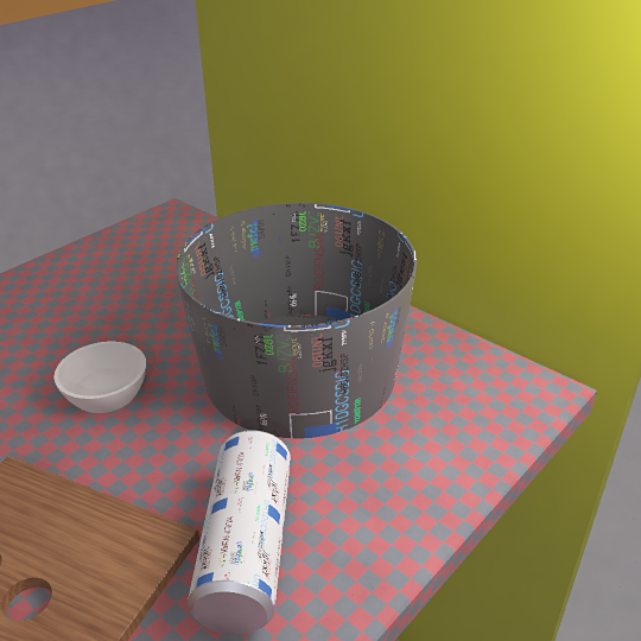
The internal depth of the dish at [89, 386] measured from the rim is 2 centimeters.
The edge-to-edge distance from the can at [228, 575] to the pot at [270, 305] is 4 centimeters.
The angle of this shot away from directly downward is 54 deg.
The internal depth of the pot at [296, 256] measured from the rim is 12 centimeters.
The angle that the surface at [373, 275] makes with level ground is 85 deg.
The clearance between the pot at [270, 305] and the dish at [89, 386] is 4 centimeters.
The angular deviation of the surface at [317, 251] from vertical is 5 deg.
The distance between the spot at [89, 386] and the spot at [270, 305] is 19 centimeters.
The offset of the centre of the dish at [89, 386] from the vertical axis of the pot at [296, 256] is 17 centimeters.
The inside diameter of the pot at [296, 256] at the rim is 19 centimeters.
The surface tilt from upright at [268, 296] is 6 deg.
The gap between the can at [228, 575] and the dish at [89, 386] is 11 centimeters.
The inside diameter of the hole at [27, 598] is 3 centimeters.
